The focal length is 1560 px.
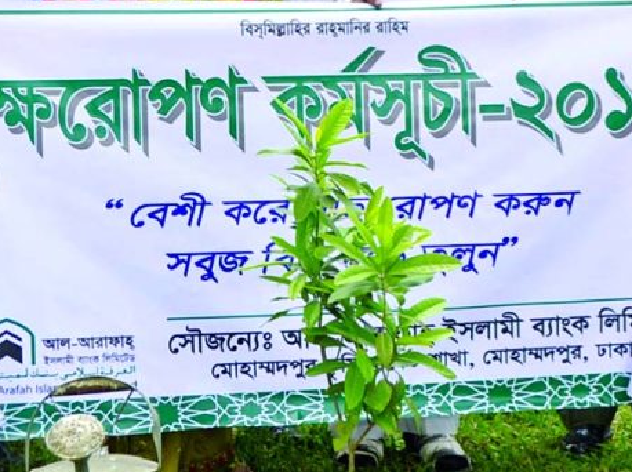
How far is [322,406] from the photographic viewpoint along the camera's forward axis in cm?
489

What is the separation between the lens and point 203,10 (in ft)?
15.4

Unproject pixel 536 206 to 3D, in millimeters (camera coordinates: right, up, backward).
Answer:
(698, 94, -4954)

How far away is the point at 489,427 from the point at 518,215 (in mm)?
1122

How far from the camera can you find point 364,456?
527 centimetres

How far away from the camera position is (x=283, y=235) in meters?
4.82

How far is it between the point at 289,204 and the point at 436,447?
1.02 m

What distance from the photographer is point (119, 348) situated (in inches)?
188

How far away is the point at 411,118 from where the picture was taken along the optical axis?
487 cm

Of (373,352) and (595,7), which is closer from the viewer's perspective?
(373,352)

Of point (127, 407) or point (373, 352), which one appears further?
point (127, 407)

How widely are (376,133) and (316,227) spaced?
3.96 ft

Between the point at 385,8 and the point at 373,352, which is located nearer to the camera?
the point at 373,352

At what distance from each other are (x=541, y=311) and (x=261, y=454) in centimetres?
112

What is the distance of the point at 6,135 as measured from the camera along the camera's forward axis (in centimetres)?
468

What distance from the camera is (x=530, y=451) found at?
5.44m

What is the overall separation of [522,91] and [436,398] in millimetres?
1007

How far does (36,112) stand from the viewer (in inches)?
185

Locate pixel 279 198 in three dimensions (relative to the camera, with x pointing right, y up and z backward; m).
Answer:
(-0.11, 0.12, -4.82)

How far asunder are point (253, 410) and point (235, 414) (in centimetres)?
6

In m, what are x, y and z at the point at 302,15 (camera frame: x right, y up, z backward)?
(-0.04, 0.68, -4.77)
